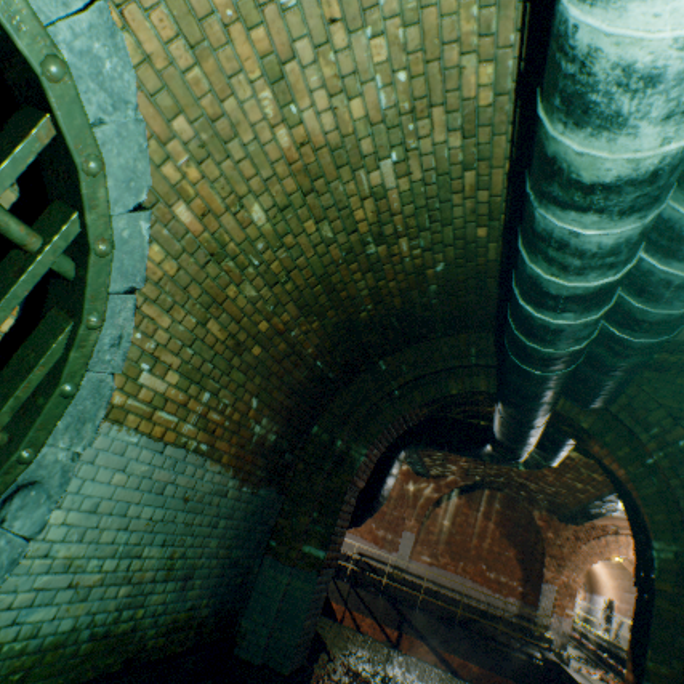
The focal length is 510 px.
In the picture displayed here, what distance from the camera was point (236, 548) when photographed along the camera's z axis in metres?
5.23

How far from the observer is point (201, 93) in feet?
8.29

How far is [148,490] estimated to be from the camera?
3633 mm

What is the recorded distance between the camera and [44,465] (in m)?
2.38

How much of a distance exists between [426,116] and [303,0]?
1.06m

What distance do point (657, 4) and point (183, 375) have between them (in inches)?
126

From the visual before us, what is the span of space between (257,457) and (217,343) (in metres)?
1.72

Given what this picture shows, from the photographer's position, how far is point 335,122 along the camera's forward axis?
306cm

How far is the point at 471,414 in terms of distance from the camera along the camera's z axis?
10342mm

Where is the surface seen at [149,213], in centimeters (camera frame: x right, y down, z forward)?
(-94, -63, 246)

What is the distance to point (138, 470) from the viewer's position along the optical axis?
3.47 m

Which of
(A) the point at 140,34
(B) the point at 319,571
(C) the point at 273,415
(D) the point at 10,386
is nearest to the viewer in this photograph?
(D) the point at 10,386

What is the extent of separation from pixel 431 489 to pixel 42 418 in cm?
1871

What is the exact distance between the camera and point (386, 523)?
20.1 meters

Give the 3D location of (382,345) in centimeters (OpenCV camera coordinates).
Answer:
(46, 3, 602)

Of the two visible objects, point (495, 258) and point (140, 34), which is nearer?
point (140, 34)

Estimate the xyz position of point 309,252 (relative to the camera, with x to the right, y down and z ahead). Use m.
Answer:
(-0.26, -0.70, 3.98)

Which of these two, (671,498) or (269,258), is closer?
(269,258)

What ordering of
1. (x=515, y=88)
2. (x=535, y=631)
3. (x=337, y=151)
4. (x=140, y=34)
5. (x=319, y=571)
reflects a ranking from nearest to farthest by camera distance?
(x=140, y=34) → (x=515, y=88) → (x=337, y=151) → (x=319, y=571) → (x=535, y=631)

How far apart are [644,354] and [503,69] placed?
2618mm

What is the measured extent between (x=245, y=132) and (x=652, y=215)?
6.84ft

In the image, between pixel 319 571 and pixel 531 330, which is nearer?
pixel 531 330

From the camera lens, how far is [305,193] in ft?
11.3
